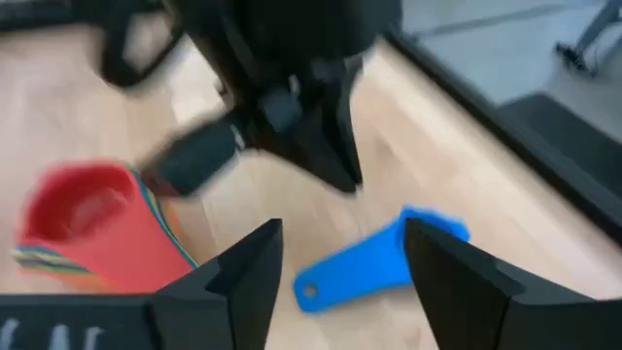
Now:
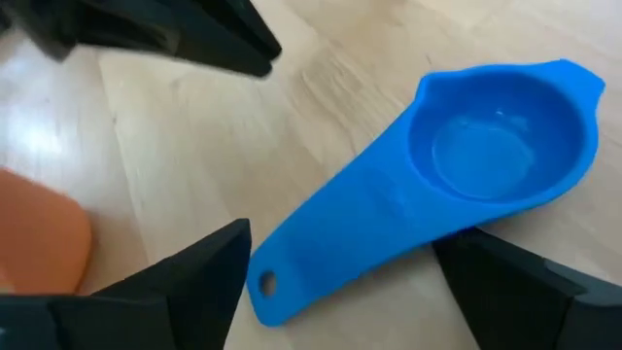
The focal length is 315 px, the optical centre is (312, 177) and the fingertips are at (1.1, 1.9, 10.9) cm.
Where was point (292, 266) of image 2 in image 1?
[326, 284]
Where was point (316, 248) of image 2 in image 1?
[342, 277]
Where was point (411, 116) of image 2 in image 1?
[395, 229]
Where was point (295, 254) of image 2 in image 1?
[330, 278]
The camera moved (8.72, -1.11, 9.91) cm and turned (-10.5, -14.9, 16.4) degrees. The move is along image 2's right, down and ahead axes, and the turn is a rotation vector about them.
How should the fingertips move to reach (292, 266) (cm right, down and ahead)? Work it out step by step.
In image 1: (326, 284)
Lens distortion: small
Without the rotation = (326, 284) rotated by (10.5, 14.9, -16.4) degrees = (430, 207)
Parallax in x = 430 - 292 = 138 px
Pixels from centre = 430 - 312 = 118 px
Depth = (focal length * move right - pixels from centre * move ahead) / parallax = (315 * 8.72 - 118 * 9.91) / 138 = (2746.8 - 1169.38) / 138 = 1577.42 / 138 = 11.4 cm
Right of the camera = (x - centre x) * depth / focal length = (292 - 312) * 11.4 / 315 = -0.7 cm
Down from the camera = (y - centre y) * depth / focal length = (266 - 177) * 11.4 / 315 = 3.2 cm
Offset = (right, down, depth) - fingertips = (-0.7, 3.2, 11.4) - (1.1, 1.9, 10.9) = (-1.8, 1.3, 0.5) cm
Would closing now pinch that exact spot? maybe
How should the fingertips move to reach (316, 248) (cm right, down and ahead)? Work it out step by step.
In image 1: (342, 277)
Lens distortion: small
Without the rotation = (342, 277) rotated by (10.5, 14.9, -16.4) degrees = (445, 197)
Parallax in x = 445 - 316 = 129 px
Pixels from centre = 445 - 312 = 133 px
Depth = (focal length * move right - pixels from centre * move ahead) / parallax = (315 * 8.72 - 133 * 9.91) / 129 = (2746.8 - 1318.03) / 129 = 1428.77 / 129 = 11.1 cm
Right of the camera = (x - centre x) * depth / focal length = (316 - 312) * 11.1 / 315 = 0.1 cm
Down from the camera = (y - centre y) * depth / focal length = (248 - 177) * 11.1 / 315 = 2.5 cm
Offset = (right, down, depth) - fingertips = (0.1, 2.5, 11.1) - (1.1, 1.9, 10.9) = (-1.0, 0.6, 0.2) cm
Would closing now pinch that exact spot? yes
